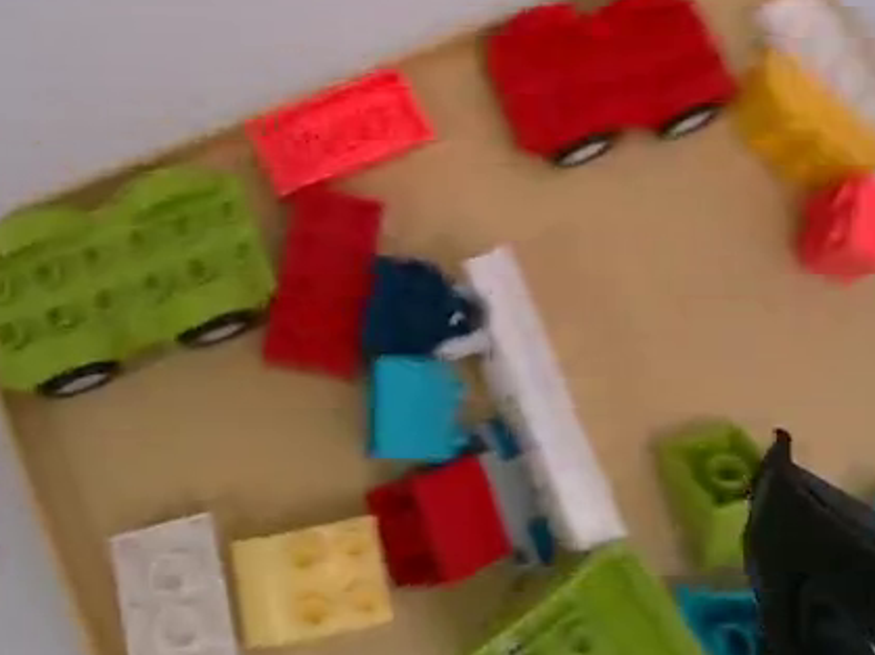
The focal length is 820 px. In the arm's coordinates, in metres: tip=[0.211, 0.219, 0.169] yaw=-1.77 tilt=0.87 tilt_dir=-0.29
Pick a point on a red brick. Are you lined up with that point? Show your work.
Red brick: at (440, 517)
Spot straight below the gripper: (297, 548)
Offset right in the image ≈ 0.044 m
Offset up in the image ≈ 0.009 m
Image right, in the arm's axes = (cos(yaw), sin(yaw)) = (cos(-1.77), sin(-1.77)) = (-0.198, -0.980)
Image up, in the arm's axes = (-sin(yaw), cos(yaw)) = (0.980, -0.198)
Move = offset right × image right + offset up × image up = 0.044 × (-0.198, -0.980) + 0.009 × (0.980, -0.198) = (0.000, -0.045) m
Goal = tip + move = (0.211, 0.219) + (0.000, -0.045) = (0.211, 0.174) m
Length of the move = √(0.000² + (-0.045)²) = 0.045 m
Lined up (within 0.02 m)? 0.045 ≥ 0.02, so no
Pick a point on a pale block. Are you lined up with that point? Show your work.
Pale block: at (315, 580)
Spot straight below the gripper: (297, 548)
Offset right in the image ≈ 0.006 m
Offset up in the image ≈ -0.010 m
Image right, in the arm's axes = (cos(yaw), sin(yaw)) = (cos(-1.77), sin(-1.77)) = (-0.198, -0.980)
Image up, in the arm's axes = (-sin(yaw), cos(yaw)) = (0.980, -0.198)
Move = offset right × image right + offset up × image up = 0.006 × (-0.198, -0.980) + (-0.010) × (0.980, -0.198) = (-0.011, -0.004) m
Goal = tip + move = (0.211, 0.219) + (-0.011, -0.004) = (0.200, 0.215) m
Length of the move = √((-0.011)² + (-0.004)²) = 0.012 m
Lined up (within 0.02 m)? 0.012 < 0.02, so yes
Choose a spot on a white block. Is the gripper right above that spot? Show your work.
White block: at (176, 626)
Spot straight below the gripper: (297, 548)
Offset right in the image ≈ -0.037 m
Offset up in the image ≈ -0.023 m
Image right, in the arm's axes = (cos(yaw), sin(yaw)) = (cos(-1.77), sin(-1.77)) = (-0.198, -0.980)
Image up, in the arm's axes = (-sin(yaw), cos(yaw)) = (0.980, -0.198)
Move = offset right × image right + offset up × image up = -0.037 × (-0.198, -0.980) + (-0.023) × (0.980, -0.198) = (-0.015, 0.041) m
Goal = tip + move = (0.211, 0.219) + (-0.015, 0.041) = (0.196, 0.260) m
Length of the move = √((-0.015)² + 0.041²) = 0.044 m
Lined up (within 0.02 m)? 0.044 ≥ 0.02, so no
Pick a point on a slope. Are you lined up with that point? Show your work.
Slope: at (813, 124)
Spot straight below the gripper: (297, 548)
Offset right in the image ≈ 0.196 m
Offset up in the image ≈ 0.154 m
Image right, in the arm's axes = (cos(yaw), sin(yaw)) = (cos(-1.77), sin(-1.77)) = (-0.198, -0.980)
Image up, in the arm's axes = (-sin(yaw), cos(yaw)) = (0.980, -0.198)
Move = offset right × image right + offset up × image up = 0.196 × (-0.198, -0.980) + 0.154 × (0.980, -0.198) = (0.112, -0.223) m
Goal = tip + move = (0.211, 0.219) + (0.112, -0.223) = (0.323, -0.004) m
Length of the move = √(0.112² + (-0.223)²) = 0.250 m
Lined up (within 0.02 m)? 0.250 ≥ 0.02, so no
